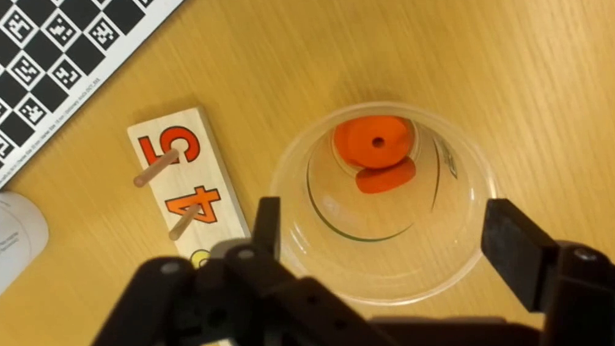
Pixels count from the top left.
I need the actual distance from the spot at (489, 255) to the spot at (104, 302), not the on-screen one. (Unit: mm) Roughly is fine. Spell it out. -> Three hundred twenty-two millimetres.
distance camera the spot at (92, 227)
(Unit: mm) Roughly is fine. Spell it out. -> Three hundred forty-five millimetres.
Compare the spot at (158, 220) with the spot at (489, 255): which one is closer to the camera? -> The spot at (489, 255).
checking depth order, the spot at (104, 302) or the spot at (603, 98) nearer the camera? -> The spot at (603, 98).
Give me the depth of the spot at (250, 63). (Unit: mm) Roughly is fine. Spell it out. -> Two hundred eighty-four millimetres.
In the actual world, the spot at (46, 104) is how far from the spot at (603, 98)? (Unit: mm) Roughly is fine. Spell it out. -> Three hundred fifty-three millimetres.
Check: the spot at (46, 104) nearer than 100 millimetres to camera? -> Nope.
Quick check: how far is the spot at (158, 220) from the spot at (250, 63)? (Unit: mm) Roughly is fine. Spell it out. -> One hundred forty millimetres.
